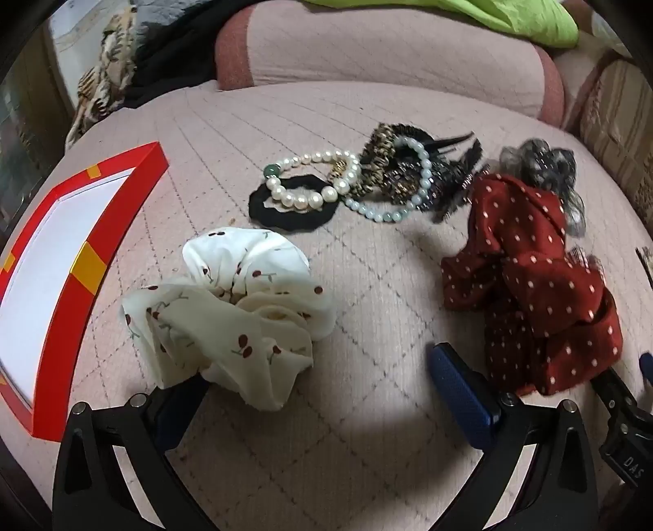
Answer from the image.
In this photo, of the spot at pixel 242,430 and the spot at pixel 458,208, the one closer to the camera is the spot at pixel 242,430.
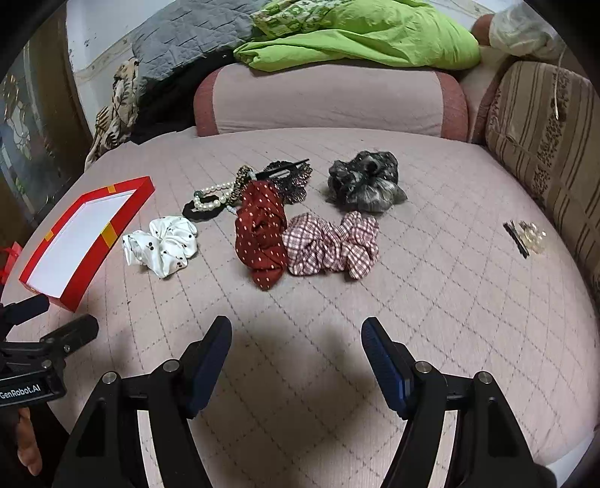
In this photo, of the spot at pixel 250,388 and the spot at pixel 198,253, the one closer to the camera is the spot at pixel 250,388.
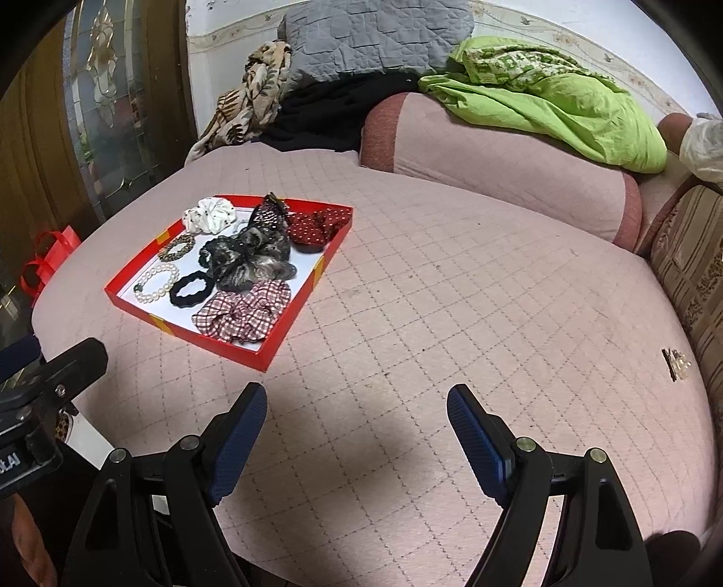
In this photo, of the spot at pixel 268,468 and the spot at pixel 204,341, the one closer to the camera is the spot at pixel 268,468.
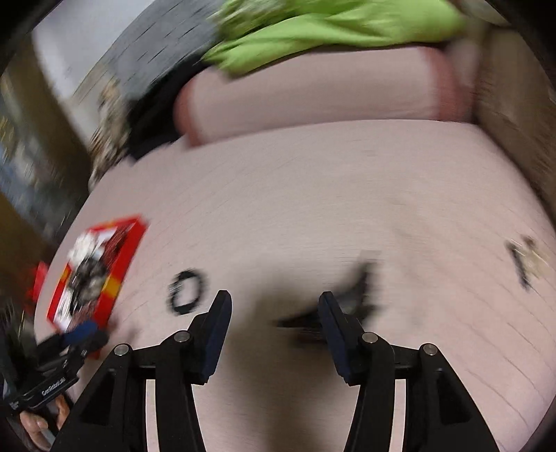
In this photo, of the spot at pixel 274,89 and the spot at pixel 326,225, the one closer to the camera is the spot at pixel 326,225.
